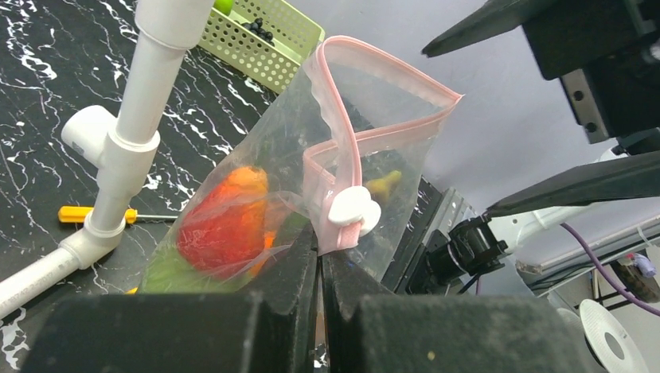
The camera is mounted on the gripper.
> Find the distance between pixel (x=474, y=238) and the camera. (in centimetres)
Around 54.6 centimetres.
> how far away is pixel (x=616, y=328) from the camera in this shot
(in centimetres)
Its depth is about 80.0 centimetres.
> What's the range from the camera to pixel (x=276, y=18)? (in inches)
I'd say 29.7 inches.
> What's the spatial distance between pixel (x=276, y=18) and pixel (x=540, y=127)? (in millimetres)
roughly 610 millimetres
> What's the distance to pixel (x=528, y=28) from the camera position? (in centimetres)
Its depth is about 20.1 centimetres.
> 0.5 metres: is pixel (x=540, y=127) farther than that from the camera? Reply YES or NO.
YES
